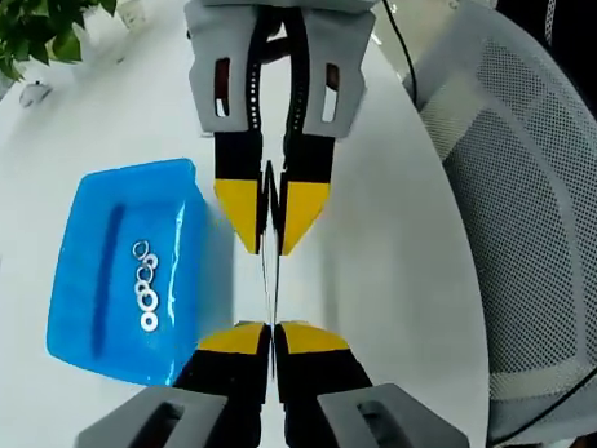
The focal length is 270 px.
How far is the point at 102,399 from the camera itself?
15.6cm

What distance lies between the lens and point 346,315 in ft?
0.647

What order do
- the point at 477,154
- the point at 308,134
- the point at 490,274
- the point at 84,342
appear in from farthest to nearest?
the point at 477,154, the point at 490,274, the point at 84,342, the point at 308,134

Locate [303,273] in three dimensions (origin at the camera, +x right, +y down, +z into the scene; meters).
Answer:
(0.004, 0.039, 0.213)

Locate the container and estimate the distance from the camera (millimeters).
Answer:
(131, 271), 208 millimeters

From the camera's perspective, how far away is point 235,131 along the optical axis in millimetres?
115

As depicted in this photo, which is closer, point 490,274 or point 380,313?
point 380,313

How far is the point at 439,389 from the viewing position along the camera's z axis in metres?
0.167

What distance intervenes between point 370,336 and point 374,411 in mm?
144

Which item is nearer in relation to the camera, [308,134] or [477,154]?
[308,134]

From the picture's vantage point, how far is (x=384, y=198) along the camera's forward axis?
0.240 meters

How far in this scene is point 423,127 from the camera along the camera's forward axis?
0.915ft

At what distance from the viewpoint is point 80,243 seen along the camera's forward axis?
0.601 ft

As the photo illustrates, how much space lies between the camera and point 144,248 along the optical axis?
218 millimetres

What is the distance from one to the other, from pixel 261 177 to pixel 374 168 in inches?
6.10

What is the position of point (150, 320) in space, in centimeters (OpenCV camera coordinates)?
(-11.8, 8.3, 19.0)

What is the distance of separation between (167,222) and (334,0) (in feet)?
0.727

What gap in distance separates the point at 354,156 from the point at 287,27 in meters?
0.168

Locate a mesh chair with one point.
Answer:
(549, 187)
